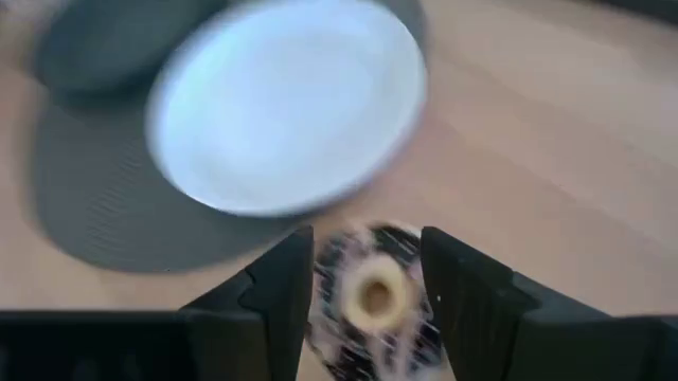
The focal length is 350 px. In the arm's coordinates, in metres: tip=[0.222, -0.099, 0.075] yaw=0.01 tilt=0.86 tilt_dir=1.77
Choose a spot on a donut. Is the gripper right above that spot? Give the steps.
Donut: pixel (370, 291)
Spot straight below the gripper: (391, 297)
Offset right in the image ≈ -0.011 m
Offset up in the image ≈ 0.003 m
Image right, in the arm's axes = (cos(yaw), sin(yaw)) = (cos(0.01), sin(0.01)) = (1.000, 0.010)
Image up, in the arm's axes = (-sin(yaw), cos(yaw)) = (-0.010, 1.000)
Move = offset right × image right + offset up × image up = -0.011 × (1.000, 0.010) + 0.003 × (-0.010, 1.000) = (-0.011, 0.003) m
New position = tip + move = (0.222, -0.099) + (-0.011, 0.003) = (0.211, -0.096) m
Length of the move = √((-0.011)² + 0.003²) = 0.011 m
Lined up (within 0.02 m)? 0.011 < 0.02, so yes
